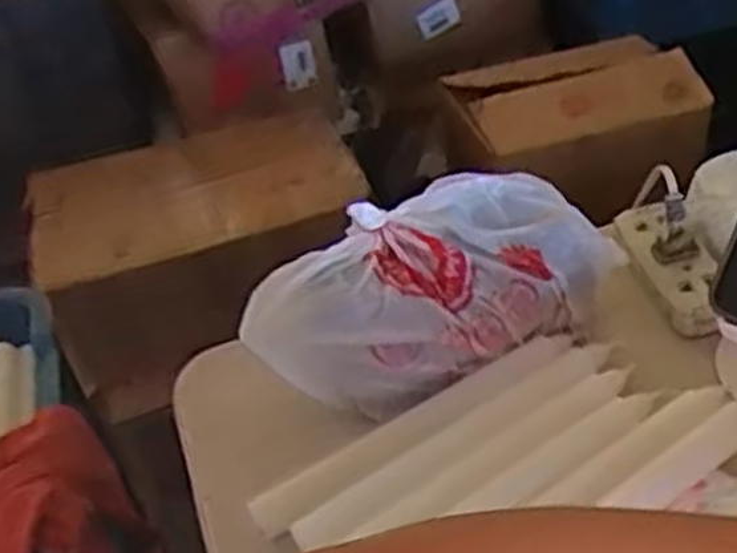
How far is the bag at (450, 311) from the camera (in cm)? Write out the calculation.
Opposite edges: (261, 361), (578, 208)
Physical size ≈ 20.1 cm
Apparent size = √((578 - 261)² + (361 - 208)²) = 352 px
Focal length ≈ 1000 px
Distance from the camera = focal length × physical size / apparent size = 1000 × 20.1 / 352 = 57.1 cm
